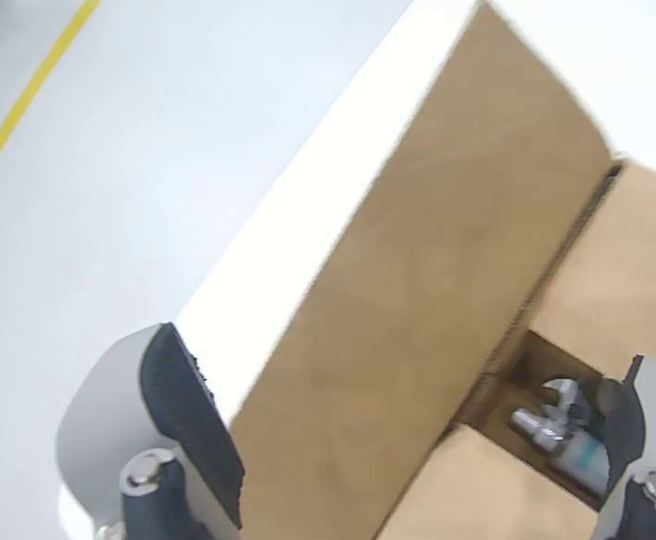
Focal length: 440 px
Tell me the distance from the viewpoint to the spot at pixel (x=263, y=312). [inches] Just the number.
20.6
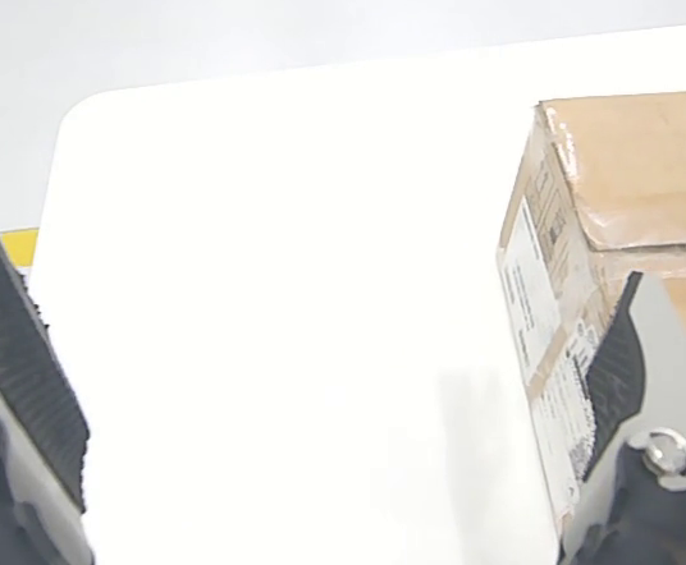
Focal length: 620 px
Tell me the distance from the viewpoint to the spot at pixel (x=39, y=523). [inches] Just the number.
3.1
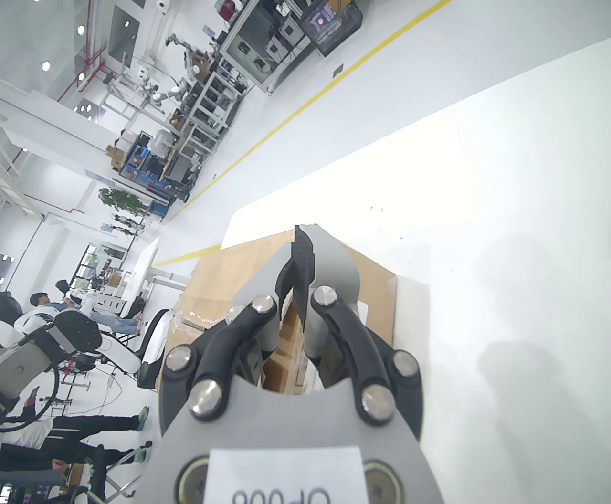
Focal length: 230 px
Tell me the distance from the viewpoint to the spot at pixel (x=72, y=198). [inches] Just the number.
203.8
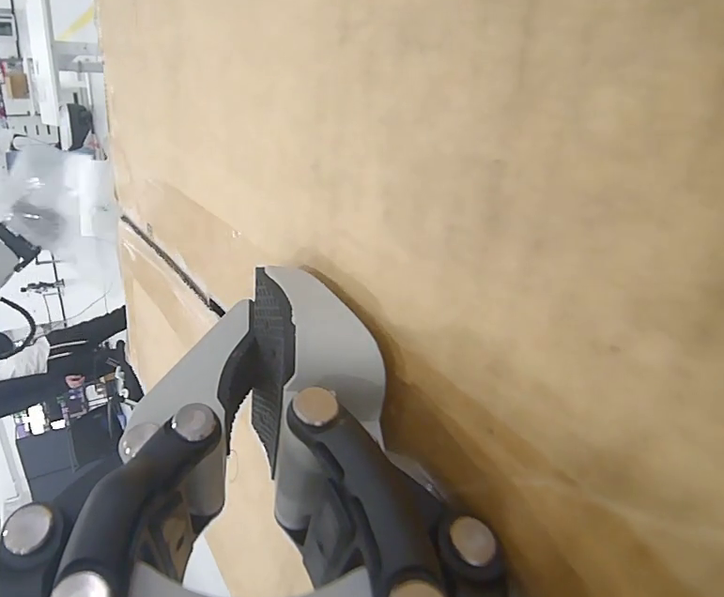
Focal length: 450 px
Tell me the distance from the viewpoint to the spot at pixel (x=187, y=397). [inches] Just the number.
3.4
